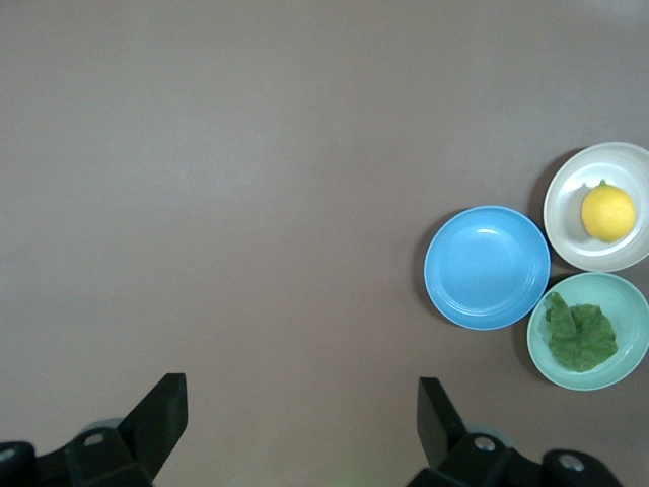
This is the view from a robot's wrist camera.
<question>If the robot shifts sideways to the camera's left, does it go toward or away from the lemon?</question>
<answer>away from</answer>
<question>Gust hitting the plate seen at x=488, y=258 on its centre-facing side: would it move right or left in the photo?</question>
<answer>right</answer>
